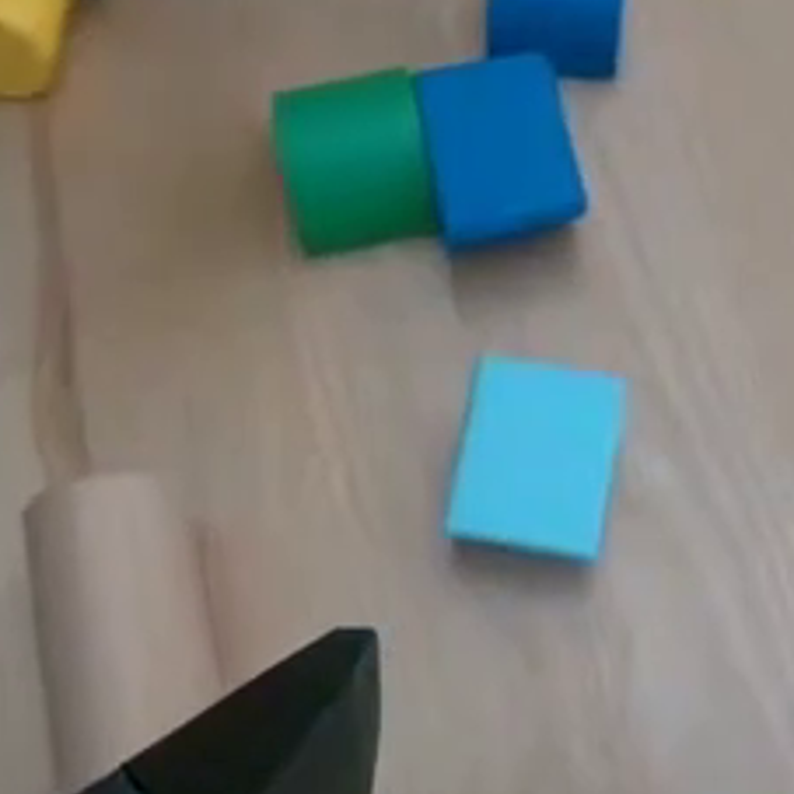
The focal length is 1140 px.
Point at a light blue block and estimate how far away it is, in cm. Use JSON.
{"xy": [540, 456], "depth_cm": 21.2}
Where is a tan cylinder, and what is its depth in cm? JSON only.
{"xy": [113, 613], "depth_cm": 19.7}
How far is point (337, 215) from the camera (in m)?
0.238
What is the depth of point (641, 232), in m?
0.248
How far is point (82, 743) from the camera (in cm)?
19.1
